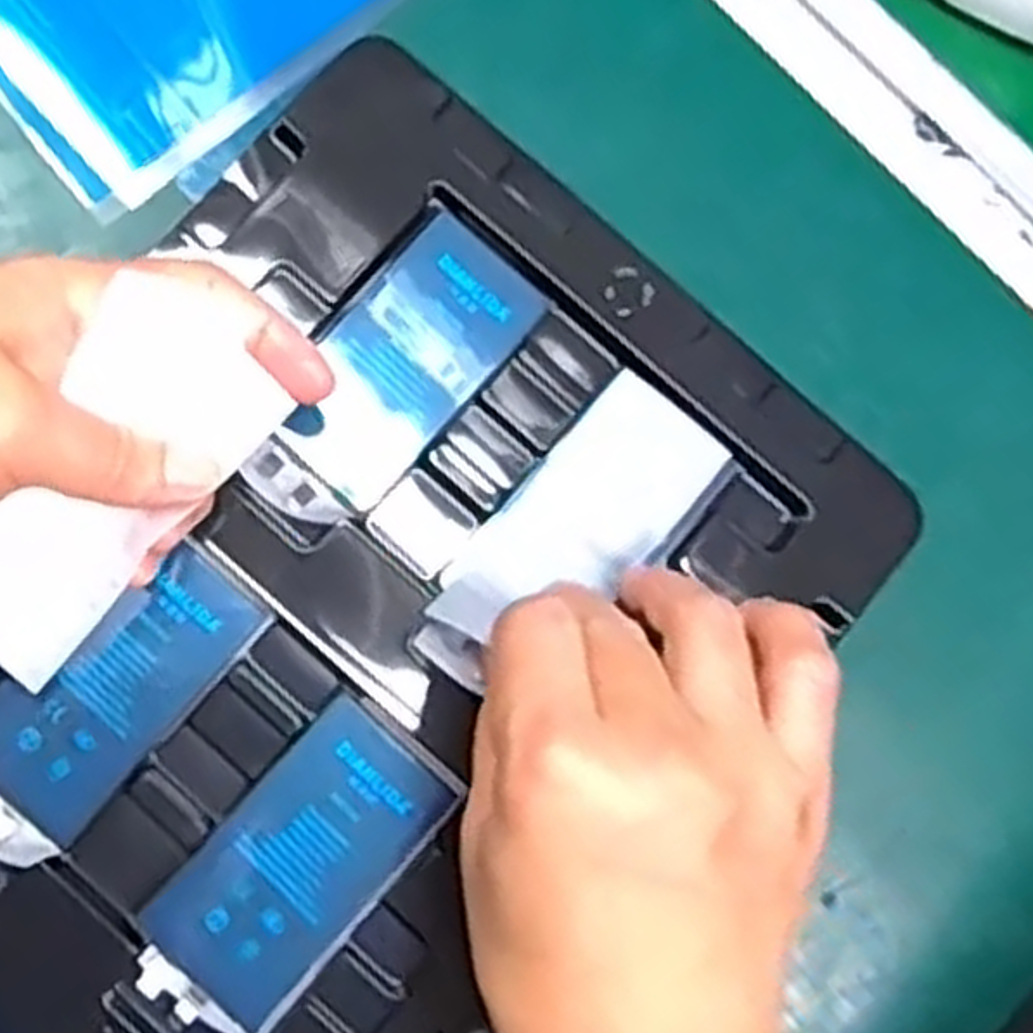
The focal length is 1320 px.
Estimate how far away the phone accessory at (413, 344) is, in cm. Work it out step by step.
Edges: (495, 252), (274, 506)
Real size ≈ 9.7 cm
Size in the image = sqrt((495 - 274)^2 + (506 - 252)^2) = 337 px
Depth = focal length * real size / size in the image = 1320 * 9.7 / 337 = 38.0 cm
